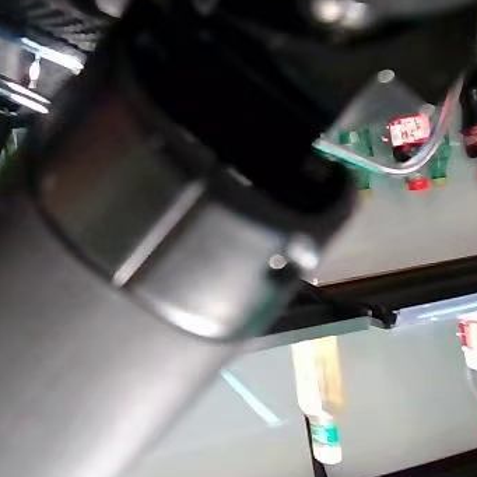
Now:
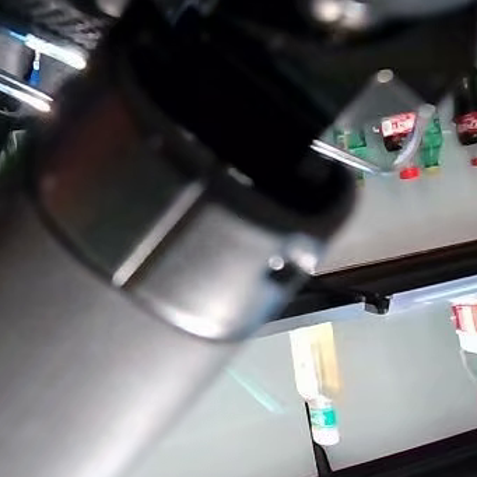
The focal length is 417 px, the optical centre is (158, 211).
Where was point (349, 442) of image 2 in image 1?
[350, 460]
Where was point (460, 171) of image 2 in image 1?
[467, 184]
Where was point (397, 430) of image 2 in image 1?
[399, 447]
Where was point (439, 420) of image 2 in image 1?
[442, 438]
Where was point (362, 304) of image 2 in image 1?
[368, 318]
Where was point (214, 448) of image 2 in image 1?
[211, 461]
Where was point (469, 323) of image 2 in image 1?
[475, 340]
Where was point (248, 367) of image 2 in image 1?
[247, 378]
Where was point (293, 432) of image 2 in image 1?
[291, 447]
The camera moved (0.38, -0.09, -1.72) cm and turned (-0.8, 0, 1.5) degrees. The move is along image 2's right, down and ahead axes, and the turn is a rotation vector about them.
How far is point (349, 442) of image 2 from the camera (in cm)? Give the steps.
Same point in image 1: (350, 460)
Lens distortion: small
With the camera's turn undone = (350, 460) rotated by (0.8, 0, -1.5) degrees = (355, 447)
Shift in x = 355 − 349 = 6 px, too small to triangulate
Depth by eye ≈ 89.8 cm
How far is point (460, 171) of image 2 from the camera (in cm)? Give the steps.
Same point in image 1: (467, 184)
Lens distortion: small
With the camera's turn undone = (467, 184) rotated by (0.8, 0, -1.5) degrees = (466, 170)
Shift in x = 466 − 460 = 6 px, too small to triangulate
Depth by eye ≈ 95.9 cm
